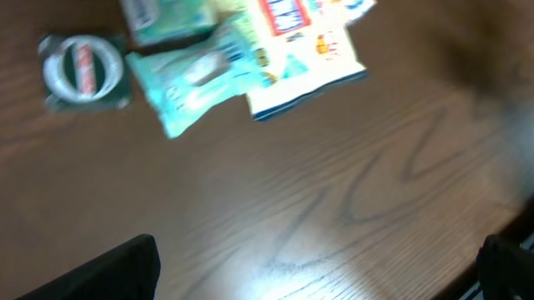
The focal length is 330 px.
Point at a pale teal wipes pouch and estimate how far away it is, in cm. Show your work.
Pixel: (193, 77)
Opposite edges: (147, 98), (247, 43)
Size in pixels = √((247 - 147)² + (98 - 43)²) = 114 px
Actual size ≈ 10.4 cm
Depth = focal length × actual size / size in pixels = 330 × 10.4 / 114 = 30.1 cm
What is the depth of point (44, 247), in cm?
28.5
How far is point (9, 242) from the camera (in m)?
0.277
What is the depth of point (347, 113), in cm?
38.8
